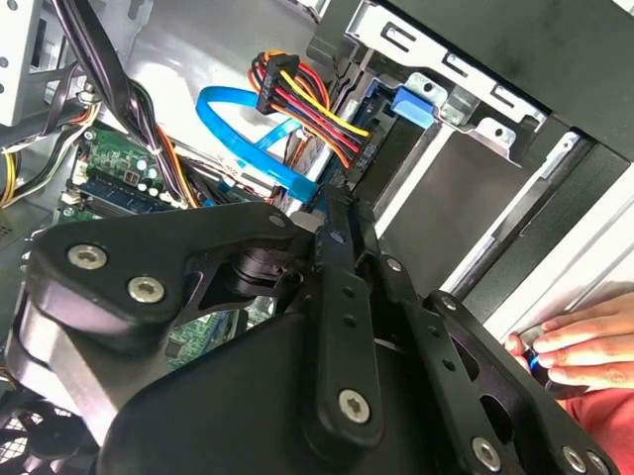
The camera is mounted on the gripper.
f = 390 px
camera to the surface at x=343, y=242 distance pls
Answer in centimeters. 11.6 centimeters, roughly.
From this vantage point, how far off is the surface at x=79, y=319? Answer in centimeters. Around 6.5 centimeters.
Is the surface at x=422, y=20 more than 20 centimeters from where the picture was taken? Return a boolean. False
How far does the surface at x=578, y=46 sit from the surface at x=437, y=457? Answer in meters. It's about 0.139 meters.
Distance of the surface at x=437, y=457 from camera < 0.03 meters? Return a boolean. False
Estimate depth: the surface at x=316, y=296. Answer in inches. It's 3.5 inches away.
